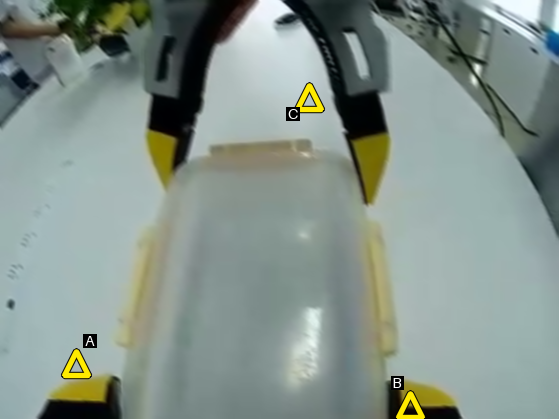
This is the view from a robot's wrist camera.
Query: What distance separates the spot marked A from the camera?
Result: 15.0 centimetres
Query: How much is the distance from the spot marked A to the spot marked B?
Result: 22.0 centimetres
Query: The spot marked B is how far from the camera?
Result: 7.3 centimetres
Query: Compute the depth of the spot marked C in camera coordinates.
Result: 33.9 centimetres
